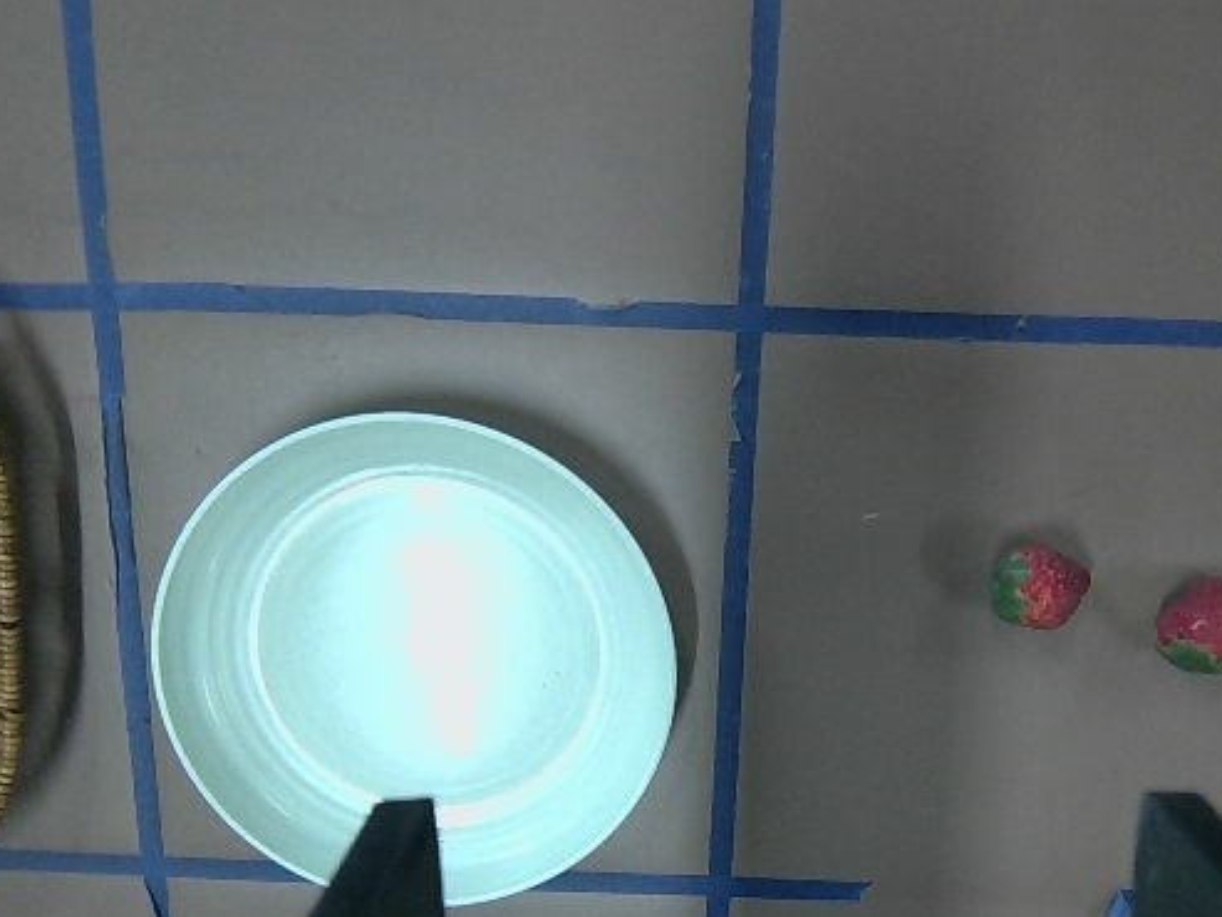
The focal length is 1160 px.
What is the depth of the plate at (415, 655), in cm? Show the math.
True size: about 19.8 cm
Edge pixels: (152, 611), (675, 700)
Size in the image = sqrt((675 - 152)^2 + (700 - 611)^2) = 531 px
Distance from the camera = focal length * true size / size in the image = 1160 * 19.8 / 531 = 43.3 cm
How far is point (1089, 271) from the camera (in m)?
0.42
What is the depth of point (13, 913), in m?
0.49
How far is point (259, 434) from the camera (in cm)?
43.9
